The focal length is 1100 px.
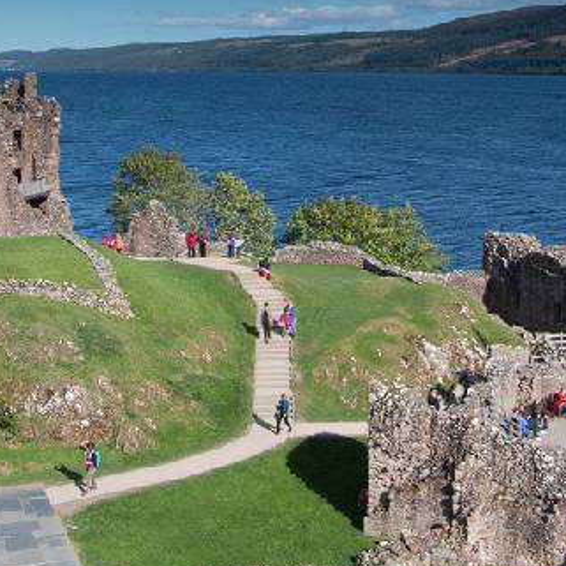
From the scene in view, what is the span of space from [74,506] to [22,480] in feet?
7.71

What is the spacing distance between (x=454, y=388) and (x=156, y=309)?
10.9m

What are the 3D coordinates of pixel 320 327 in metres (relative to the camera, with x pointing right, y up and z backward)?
(1.42, -1.67, -42.62)

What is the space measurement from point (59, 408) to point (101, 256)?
31.1ft

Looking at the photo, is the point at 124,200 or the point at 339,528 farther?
the point at 124,200

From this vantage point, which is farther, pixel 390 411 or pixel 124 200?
pixel 124 200

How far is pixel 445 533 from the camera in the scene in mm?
29254

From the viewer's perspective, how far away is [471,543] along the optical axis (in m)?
29.0

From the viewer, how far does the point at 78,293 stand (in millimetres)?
38125

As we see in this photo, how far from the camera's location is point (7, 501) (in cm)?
2943

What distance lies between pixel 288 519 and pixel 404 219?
4090 centimetres

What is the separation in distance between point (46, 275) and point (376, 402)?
1419cm

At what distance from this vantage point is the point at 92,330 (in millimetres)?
36460

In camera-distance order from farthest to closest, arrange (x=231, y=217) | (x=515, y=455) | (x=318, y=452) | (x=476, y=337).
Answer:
(x=231, y=217) > (x=476, y=337) > (x=318, y=452) > (x=515, y=455)

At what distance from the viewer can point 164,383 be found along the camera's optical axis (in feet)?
118

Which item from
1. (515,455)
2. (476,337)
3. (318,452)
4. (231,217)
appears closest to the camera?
(515,455)

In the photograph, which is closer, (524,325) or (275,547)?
(275,547)

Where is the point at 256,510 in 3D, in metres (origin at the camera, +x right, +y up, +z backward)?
(-0.72, -6.22, -31.02)

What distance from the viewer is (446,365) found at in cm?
4149

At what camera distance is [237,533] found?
29670 millimetres

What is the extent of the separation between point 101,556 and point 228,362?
44.0ft

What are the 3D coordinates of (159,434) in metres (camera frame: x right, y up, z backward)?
(-3.77, -4.61, -34.34)

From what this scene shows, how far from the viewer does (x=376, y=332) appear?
41825 mm
